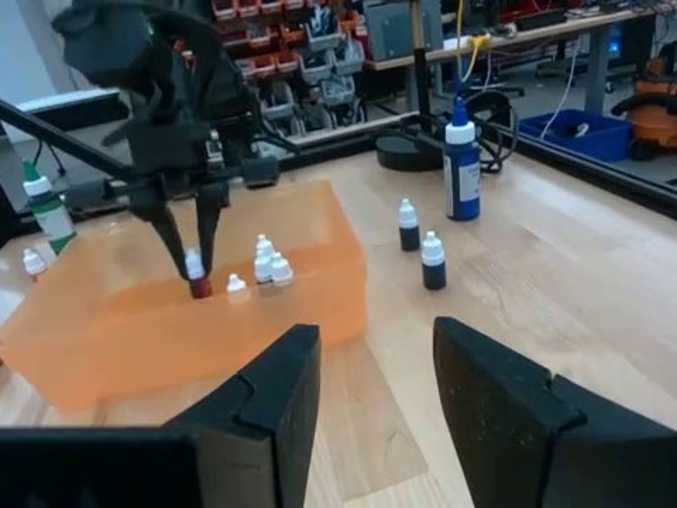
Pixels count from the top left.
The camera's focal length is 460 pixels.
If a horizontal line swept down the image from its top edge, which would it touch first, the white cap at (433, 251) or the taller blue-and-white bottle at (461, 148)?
the taller blue-and-white bottle
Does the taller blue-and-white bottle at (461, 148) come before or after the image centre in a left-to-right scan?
after
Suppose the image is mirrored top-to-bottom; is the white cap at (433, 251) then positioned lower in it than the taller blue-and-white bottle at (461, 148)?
no
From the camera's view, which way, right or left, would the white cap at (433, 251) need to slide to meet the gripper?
left
